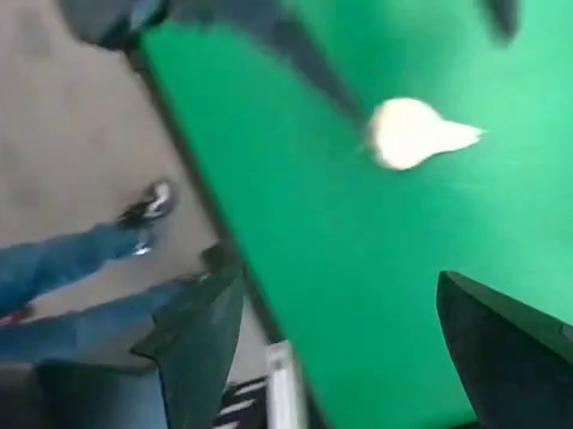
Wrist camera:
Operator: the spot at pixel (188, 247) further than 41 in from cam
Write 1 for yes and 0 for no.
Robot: 1
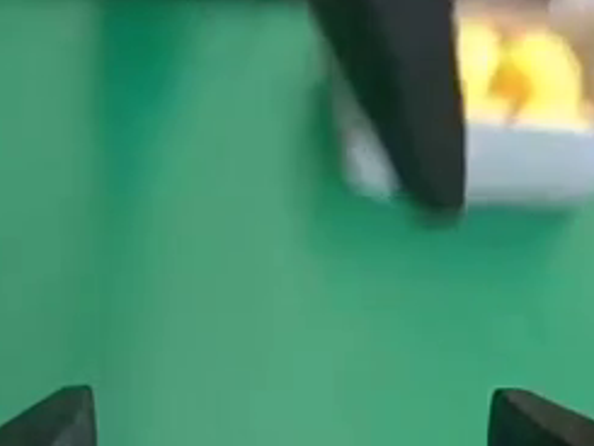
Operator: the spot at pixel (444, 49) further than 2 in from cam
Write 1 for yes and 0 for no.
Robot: 1
